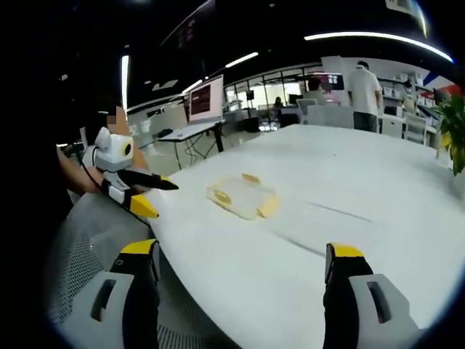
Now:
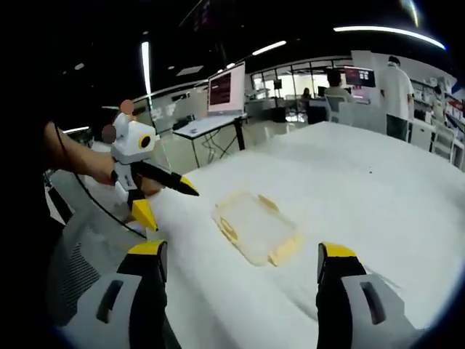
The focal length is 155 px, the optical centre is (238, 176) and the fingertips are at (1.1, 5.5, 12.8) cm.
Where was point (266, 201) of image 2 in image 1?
[249, 177]
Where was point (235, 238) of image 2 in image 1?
[229, 203]
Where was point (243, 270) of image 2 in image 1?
[238, 225]
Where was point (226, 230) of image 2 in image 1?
[220, 199]
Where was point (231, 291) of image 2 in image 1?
[232, 241]
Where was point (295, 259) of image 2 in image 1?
[279, 212]
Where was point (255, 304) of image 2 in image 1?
[254, 246]
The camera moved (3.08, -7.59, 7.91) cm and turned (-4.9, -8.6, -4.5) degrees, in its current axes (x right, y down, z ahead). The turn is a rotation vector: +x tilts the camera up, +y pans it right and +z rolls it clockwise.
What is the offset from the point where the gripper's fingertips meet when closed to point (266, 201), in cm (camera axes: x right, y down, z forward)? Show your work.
Same point in image 1: (249, 177)
Lens distortion: small
With the camera's turn undone = (249, 177) rotated by (4.9, 8.6, 4.5) degrees = (273, 165)
Shift in y = 165 - 201 = -36 px
Pixels from centre = 165 - 176 = -11 px
Depth = (focal length * move down - pixels from centre * move ahead) / shift = (155 * (-7.59) - (-11) * 7.91) / (-36) = (-1176.45 - (-87.01)) / (-36) = -1089.44 / (-36) = 30.3 cm
Right of the camera ≈ 5.6 cm
Down from the camera ≈ 4.8 cm
From the fingertips = (right, down, depth) - fingertips = (5.6, 4.8, 30.3) - (1.1, 5.5, 12.8) = (4.5, -0.7, 17.5) cm
If I closed now, would that point be between the fingertips? no
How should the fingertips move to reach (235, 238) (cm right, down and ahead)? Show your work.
Same point in image 1: (229, 203)
Lens distortion: too large to triangulate
Estimated depth ≈ 24.4 cm
Right of the camera ≈ -0.5 cm
Down from the camera ≈ 10.4 cm
From the fingertips = (right, down, depth) - fingertips = (-0.5, 10.4, 24.4) - (1.1, 5.5, 12.8) = (-1.6, 4.9, 11.6) cm
If I closed now, would that point be between the fingertips? no
